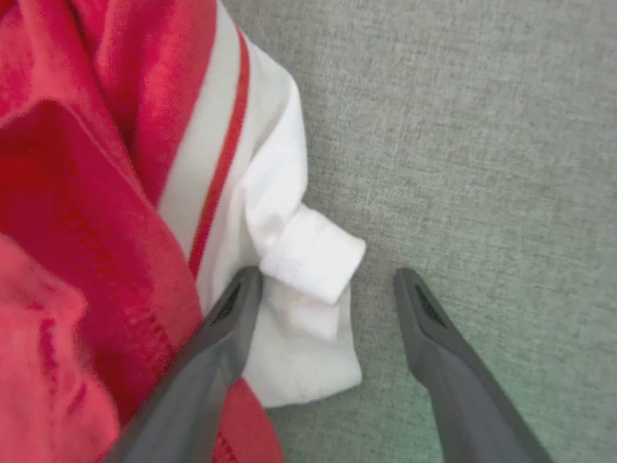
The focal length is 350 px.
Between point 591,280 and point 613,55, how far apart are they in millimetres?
66

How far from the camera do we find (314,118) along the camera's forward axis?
0.333 feet

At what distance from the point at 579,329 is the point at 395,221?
0.06 metres

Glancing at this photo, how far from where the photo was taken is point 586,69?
9.5cm

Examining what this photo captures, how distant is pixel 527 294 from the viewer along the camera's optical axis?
0.09 metres

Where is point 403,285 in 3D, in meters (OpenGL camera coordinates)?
(0.024, -0.014, -0.089)

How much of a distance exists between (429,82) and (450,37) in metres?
0.02

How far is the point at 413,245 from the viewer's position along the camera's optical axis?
0.10 meters

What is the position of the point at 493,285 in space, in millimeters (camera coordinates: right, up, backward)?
(50, -15, -93)

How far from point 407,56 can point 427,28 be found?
1.1 centimetres

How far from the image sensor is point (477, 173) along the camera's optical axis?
9.6cm

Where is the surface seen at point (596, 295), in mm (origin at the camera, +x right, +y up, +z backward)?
(78, -17, -90)

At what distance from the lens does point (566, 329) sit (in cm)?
9.0

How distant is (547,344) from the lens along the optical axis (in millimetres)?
91

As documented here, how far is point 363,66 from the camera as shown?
10.2cm

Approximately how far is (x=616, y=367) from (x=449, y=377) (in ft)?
0.19

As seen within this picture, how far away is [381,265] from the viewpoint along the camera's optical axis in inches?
3.80

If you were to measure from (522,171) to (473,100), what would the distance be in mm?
24
